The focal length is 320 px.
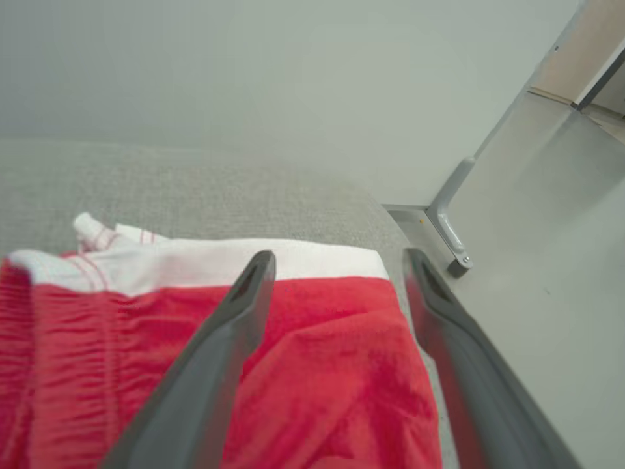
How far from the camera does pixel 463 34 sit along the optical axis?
507mm

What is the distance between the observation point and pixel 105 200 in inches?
7.55

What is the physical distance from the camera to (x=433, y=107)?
23.59 inches

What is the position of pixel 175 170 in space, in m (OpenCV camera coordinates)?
(-0.099, -0.046, 0.237)

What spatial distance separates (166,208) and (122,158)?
0.219 feet

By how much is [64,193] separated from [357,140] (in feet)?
1.675

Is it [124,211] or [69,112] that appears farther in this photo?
[69,112]

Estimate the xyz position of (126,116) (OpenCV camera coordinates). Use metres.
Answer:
(-0.274, -0.174, 0.479)

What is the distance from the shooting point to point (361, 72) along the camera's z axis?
51.9 centimetres

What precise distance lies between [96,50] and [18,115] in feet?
0.493

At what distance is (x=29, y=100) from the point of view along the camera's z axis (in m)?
0.431

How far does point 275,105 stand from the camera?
1.720 ft

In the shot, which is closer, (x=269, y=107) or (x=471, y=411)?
(x=471, y=411)

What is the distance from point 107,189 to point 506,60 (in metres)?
0.664

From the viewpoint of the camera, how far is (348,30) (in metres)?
0.467

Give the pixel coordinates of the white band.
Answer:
[196,260]

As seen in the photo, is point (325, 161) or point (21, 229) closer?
point (21, 229)

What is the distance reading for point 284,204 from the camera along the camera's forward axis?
244 mm
